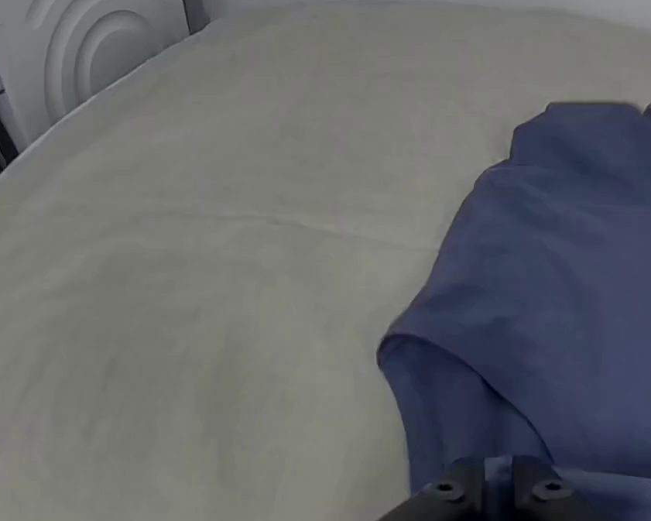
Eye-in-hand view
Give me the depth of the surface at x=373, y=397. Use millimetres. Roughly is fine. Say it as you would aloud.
two hundred sixteen millimetres
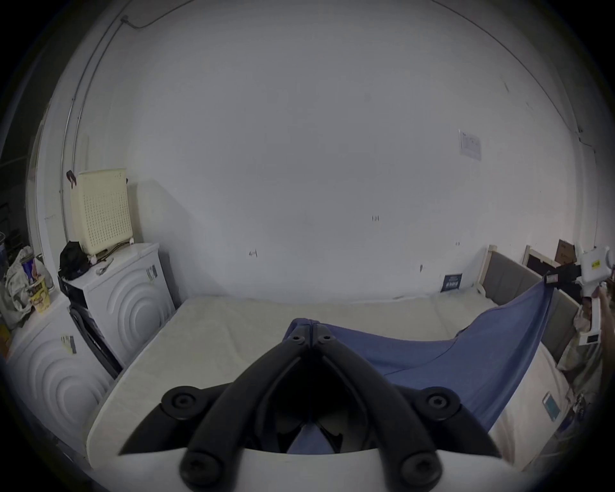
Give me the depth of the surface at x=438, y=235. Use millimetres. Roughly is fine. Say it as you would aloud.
nine hundred two millimetres
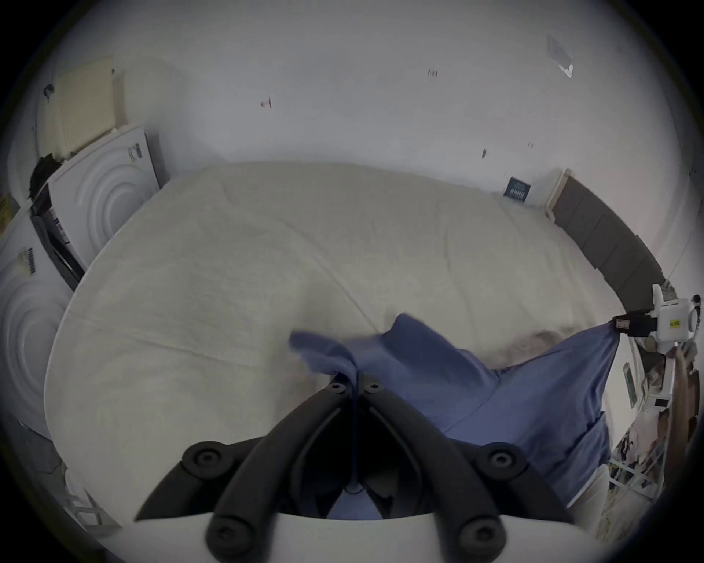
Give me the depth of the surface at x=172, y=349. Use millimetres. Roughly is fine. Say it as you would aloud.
two hundred twenty-three millimetres
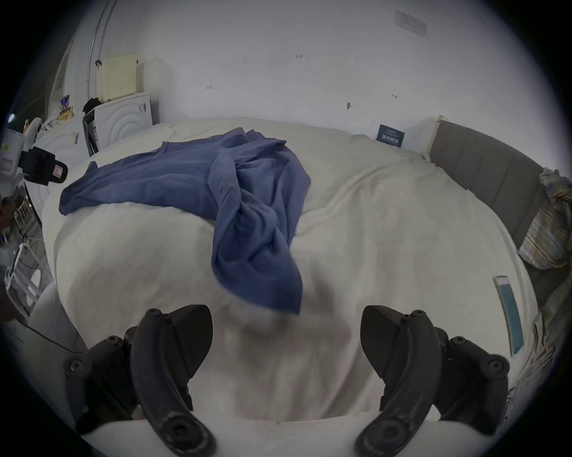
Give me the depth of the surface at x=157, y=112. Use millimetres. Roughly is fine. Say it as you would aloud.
one thousand forty-three millimetres
